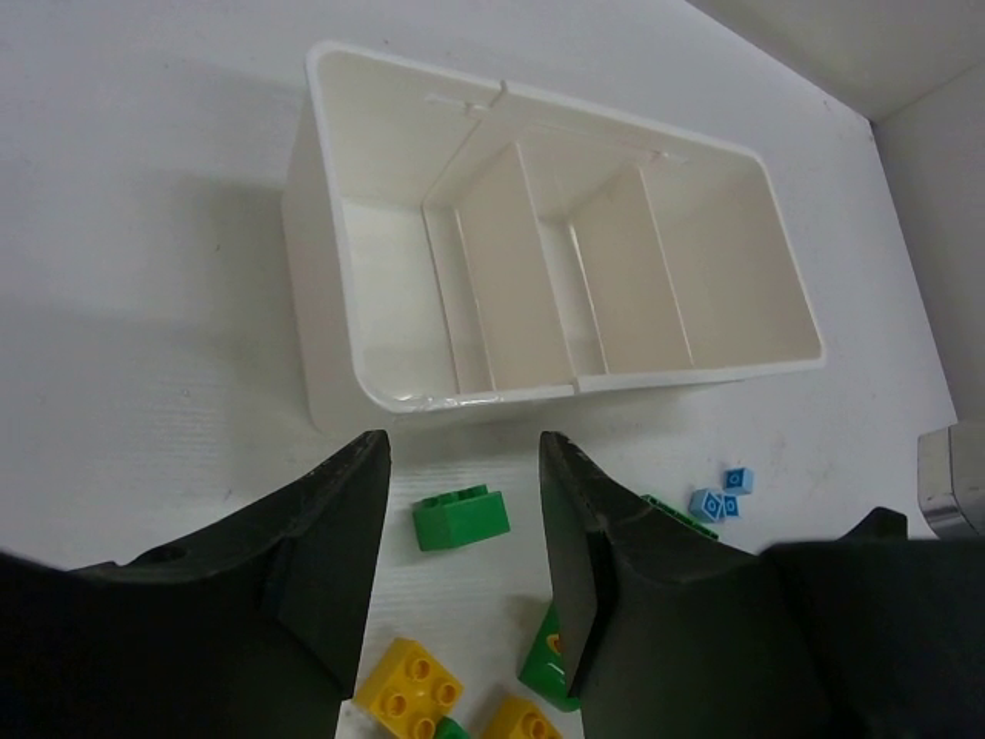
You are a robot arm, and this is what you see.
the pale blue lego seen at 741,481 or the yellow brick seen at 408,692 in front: the yellow brick
